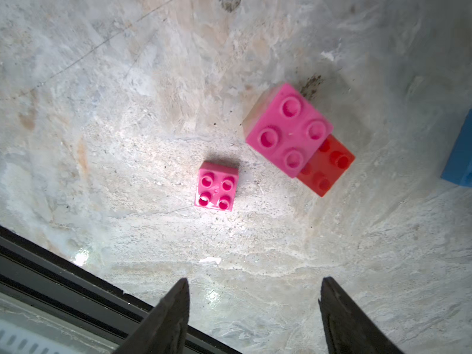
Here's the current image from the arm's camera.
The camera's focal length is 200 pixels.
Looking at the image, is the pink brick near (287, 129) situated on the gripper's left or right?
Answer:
right
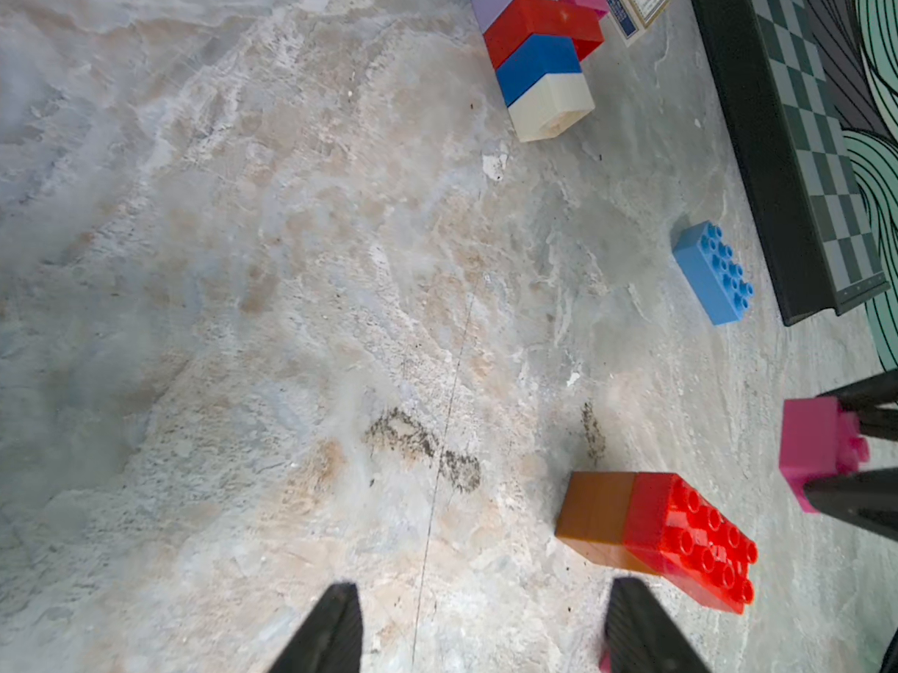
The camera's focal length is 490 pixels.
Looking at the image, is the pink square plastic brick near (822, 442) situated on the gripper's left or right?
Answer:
right
